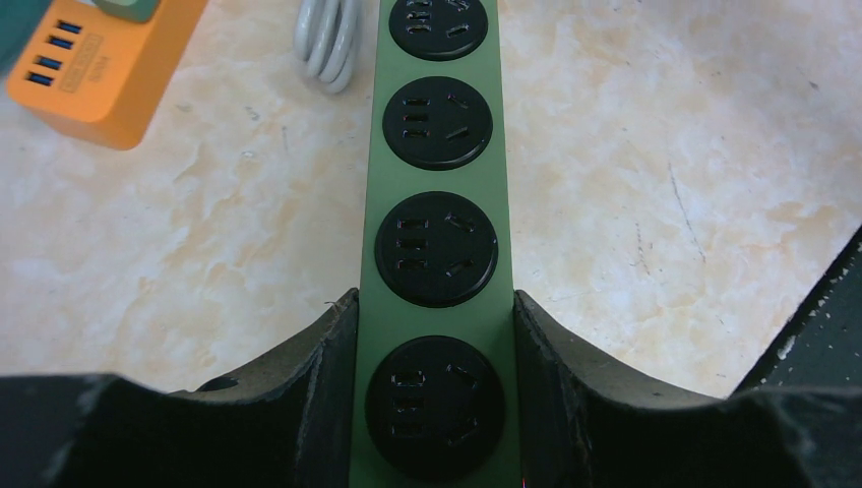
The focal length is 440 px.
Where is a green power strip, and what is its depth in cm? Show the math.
Pixel: (396, 320)
Edges: (363, 244), (510, 244)
Apparent size = 510 − 363 = 147 px
True size ≈ 4.5 cm
Depth = focal length × true size / apparent size = 440 × 4.5 / 147 = 13.5 cm
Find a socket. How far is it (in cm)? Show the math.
Pixel: (438, 124)
Edges: (382, 123), (492, 123)
Apparent size = 492 − 382 = 110 px
True size ≈ 3.6 cm
Depth = focal length × true size / apparent size = 440 × 3.6 / 110 = 14.4 cm
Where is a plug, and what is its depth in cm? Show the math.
Pixel: (438, 27)
Edges: (390, 30), (487, 30)
Apparent size = 487 − 390 = 97 px
True size ≈ 3.5 cm
Depth = focal length × true size / apparent size = 440 × 3.5 / 97 = 15.9 cm
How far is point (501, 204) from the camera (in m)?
0.139
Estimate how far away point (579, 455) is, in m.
0.074
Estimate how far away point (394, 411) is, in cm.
11.4
